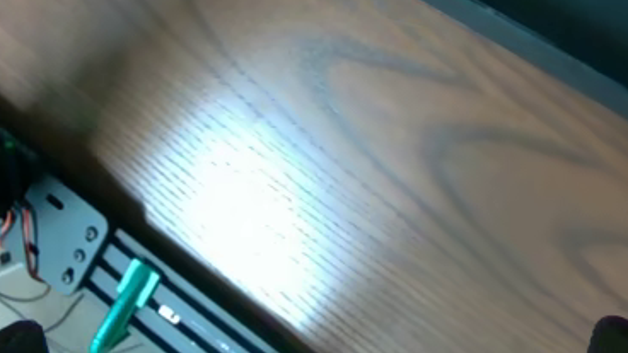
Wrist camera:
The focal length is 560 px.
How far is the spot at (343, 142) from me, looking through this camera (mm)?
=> around 355 mm
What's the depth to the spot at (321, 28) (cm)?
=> around 35.0 cm
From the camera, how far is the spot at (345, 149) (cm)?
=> around 35.5 cm
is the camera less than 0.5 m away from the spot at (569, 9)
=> yes
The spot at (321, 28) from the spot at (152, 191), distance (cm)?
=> around 16.5 cm
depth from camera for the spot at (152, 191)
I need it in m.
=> around 0.394 m
